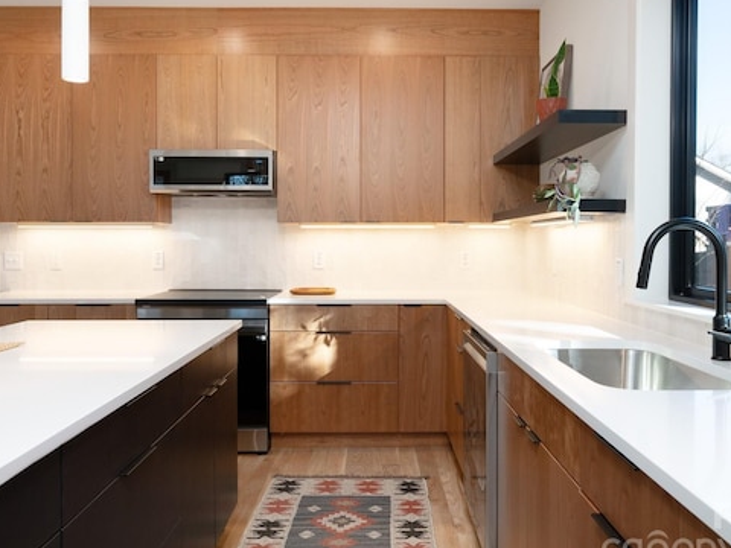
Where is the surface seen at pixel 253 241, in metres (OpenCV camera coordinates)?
(-0.74, -0.22, 4.20)

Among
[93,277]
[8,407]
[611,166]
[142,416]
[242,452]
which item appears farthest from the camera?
[93,277]

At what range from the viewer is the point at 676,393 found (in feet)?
4.26

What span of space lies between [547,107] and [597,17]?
18.3 inches

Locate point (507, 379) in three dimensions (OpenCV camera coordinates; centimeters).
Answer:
(46, 34, 203)

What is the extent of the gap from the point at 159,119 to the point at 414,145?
1.59 m

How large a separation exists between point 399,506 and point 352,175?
78.0 inches

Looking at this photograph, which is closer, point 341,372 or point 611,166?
point 611,166

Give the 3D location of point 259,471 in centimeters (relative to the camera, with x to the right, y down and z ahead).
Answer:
(-55, 103, 331)

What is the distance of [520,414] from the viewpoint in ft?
6.10

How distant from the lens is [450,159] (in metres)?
3.90

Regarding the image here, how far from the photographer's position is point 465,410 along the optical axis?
2754 millimetres

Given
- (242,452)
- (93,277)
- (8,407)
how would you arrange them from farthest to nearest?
1. (93,277)
2. (242,452)
3. (8,407)

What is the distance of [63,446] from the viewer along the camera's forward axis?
1147mm

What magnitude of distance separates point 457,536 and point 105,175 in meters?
2.91

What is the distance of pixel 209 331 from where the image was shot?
7.49 ft

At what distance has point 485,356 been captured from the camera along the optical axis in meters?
2.25

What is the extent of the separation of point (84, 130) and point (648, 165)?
10.6ft

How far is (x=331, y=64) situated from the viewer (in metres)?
3.89

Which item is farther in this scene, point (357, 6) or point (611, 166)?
point (357, 6)

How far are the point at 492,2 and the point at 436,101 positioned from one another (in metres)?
0.67

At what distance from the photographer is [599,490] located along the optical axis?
47.5 inches

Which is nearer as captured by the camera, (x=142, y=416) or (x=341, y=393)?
(x=142, y=416)
